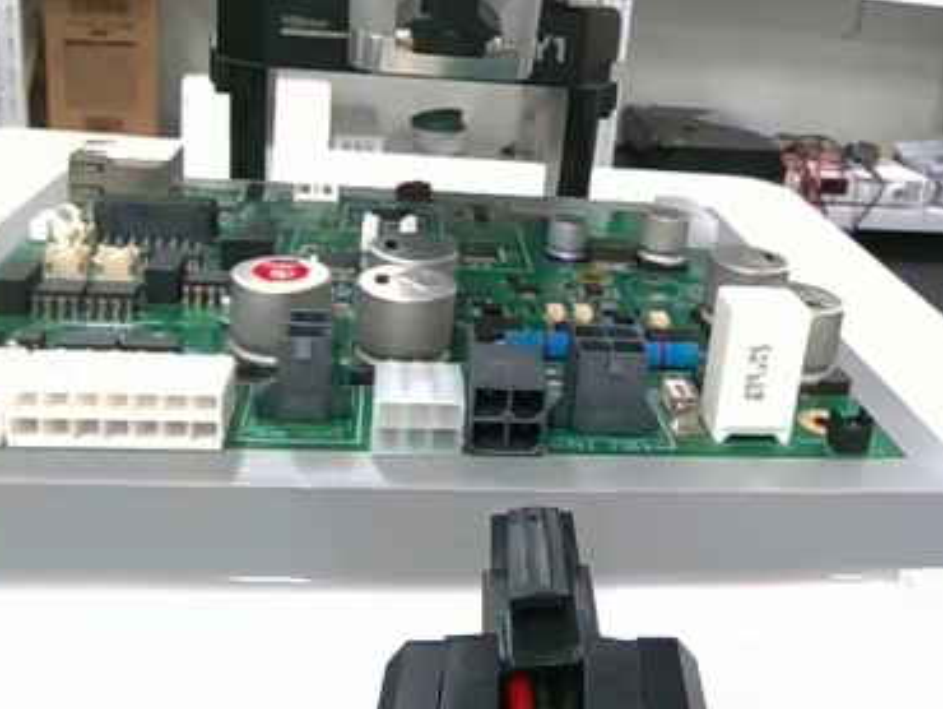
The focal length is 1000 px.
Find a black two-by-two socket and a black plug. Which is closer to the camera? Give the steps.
Black two-by-two socket: pixel (508, 388), depth ≈ 15.9 cm
Black plug: pixel (541, 605), depth ≈ 10.9 cm
Compare the depths: 10.9 < 15.9
Closer to the camera: black plug
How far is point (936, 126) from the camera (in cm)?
302.0
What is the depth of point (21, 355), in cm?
15.4
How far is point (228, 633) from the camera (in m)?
0.157
